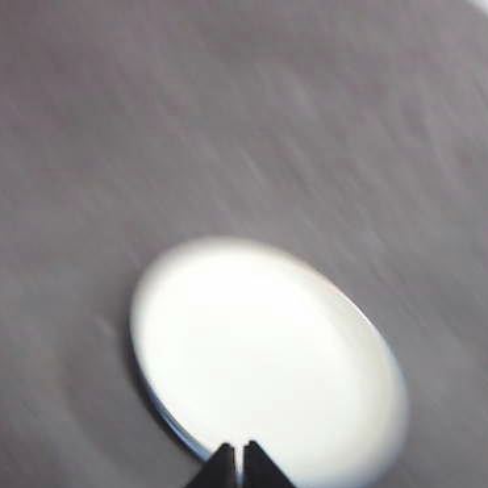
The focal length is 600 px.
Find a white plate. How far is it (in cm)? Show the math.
Position in the image: (251, 347)
Edges: (130, 315), (404, 411)
Size in the image = sqrt((404 - 130)^2 + (411 - 315)^2) = 290 px
Actual size: about 22.9 cm
Distance from the camera = focal length * actual size / size in the image = 600 * 22.9 / 290 = 47.4 cm
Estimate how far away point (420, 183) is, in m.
0.699
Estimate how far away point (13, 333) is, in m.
0.436
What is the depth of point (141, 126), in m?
0.634
